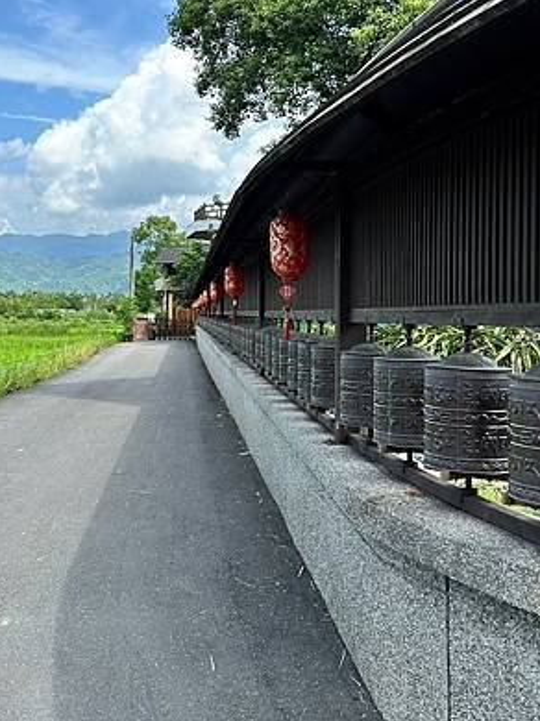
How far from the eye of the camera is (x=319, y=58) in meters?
17.1

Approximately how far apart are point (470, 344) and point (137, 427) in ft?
26.7

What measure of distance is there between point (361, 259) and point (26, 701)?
2920 millimetres

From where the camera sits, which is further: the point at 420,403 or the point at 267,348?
the point at 267,348

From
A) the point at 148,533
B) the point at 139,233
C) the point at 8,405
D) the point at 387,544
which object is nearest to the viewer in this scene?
the point at 387,544

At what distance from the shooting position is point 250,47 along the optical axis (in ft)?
63.2

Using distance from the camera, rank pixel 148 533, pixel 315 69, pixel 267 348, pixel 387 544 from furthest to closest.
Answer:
pixel 315 69
pixel 267 348
pixel 148 533
pixel 387 544

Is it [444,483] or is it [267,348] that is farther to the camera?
[267,348]

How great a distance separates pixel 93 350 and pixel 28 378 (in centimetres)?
1200

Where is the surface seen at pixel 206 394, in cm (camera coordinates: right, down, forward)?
(-111, 59, 1542)

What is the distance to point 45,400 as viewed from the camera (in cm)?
1465

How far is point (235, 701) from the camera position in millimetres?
3287

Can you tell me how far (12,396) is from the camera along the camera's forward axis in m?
15.2

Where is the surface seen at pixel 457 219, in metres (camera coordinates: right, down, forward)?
(0.74, -0.56, 3.51)

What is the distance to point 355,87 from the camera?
318 cm

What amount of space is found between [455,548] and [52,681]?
171 centimetres

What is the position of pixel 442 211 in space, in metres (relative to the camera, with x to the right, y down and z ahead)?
(0.71, -0.62, 3.68)

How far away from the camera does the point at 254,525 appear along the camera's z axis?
5.96 m

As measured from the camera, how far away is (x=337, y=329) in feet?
17.6

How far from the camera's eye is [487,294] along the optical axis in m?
3.29

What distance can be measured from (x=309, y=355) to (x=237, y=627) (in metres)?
2.36

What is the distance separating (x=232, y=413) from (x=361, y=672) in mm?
8666
